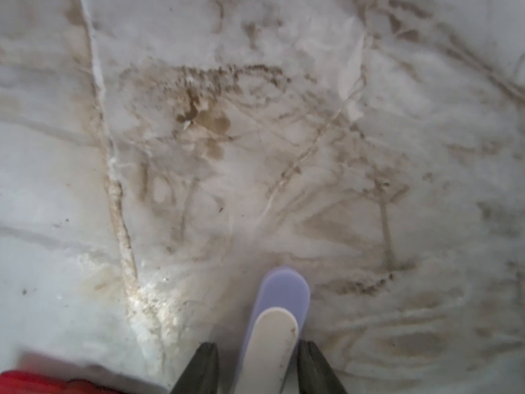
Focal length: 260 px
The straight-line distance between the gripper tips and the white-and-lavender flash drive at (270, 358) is 9 millimetres.
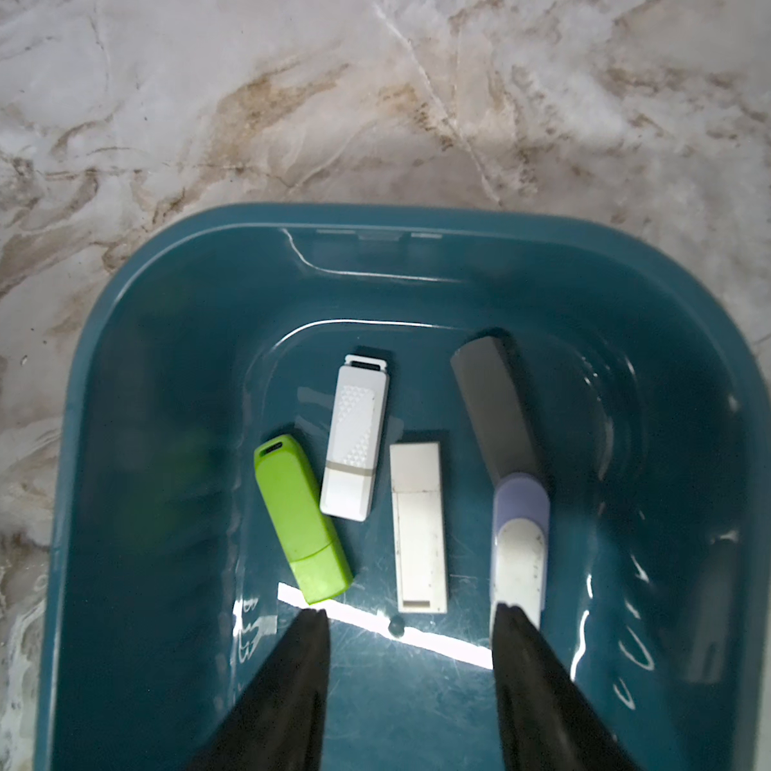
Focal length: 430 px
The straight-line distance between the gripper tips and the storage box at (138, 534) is 92 millimetres.
